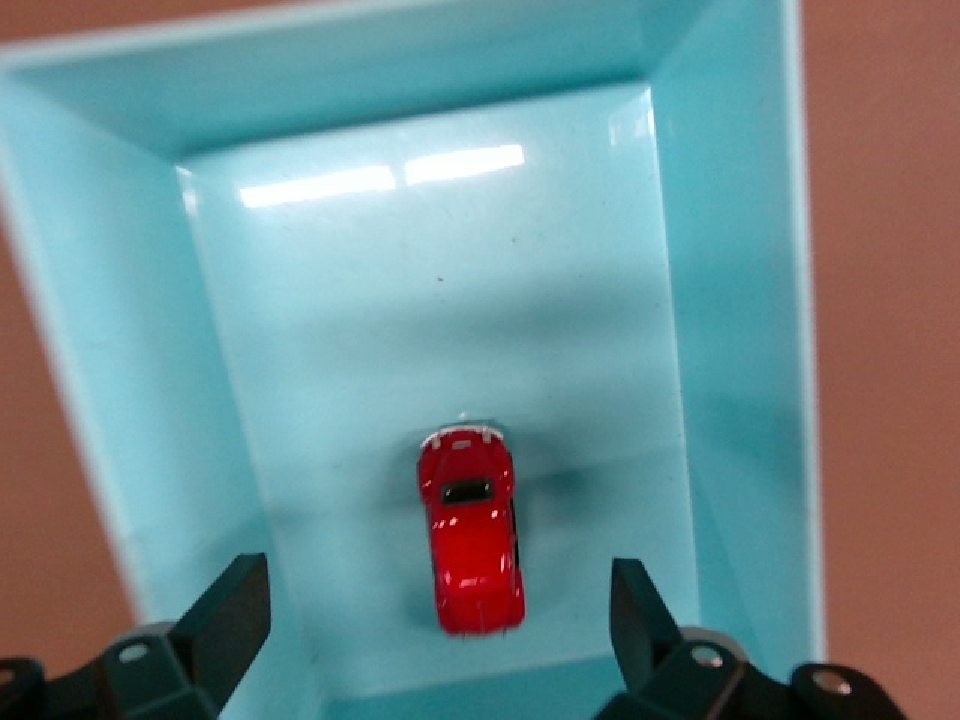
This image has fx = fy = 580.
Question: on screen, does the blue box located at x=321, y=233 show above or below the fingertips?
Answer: above

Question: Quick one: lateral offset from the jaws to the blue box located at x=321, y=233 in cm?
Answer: left 6.3

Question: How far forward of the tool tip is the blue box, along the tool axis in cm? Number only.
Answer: 11.9

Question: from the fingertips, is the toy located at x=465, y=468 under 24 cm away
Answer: yes

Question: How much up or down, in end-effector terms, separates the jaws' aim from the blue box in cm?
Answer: up 10.7

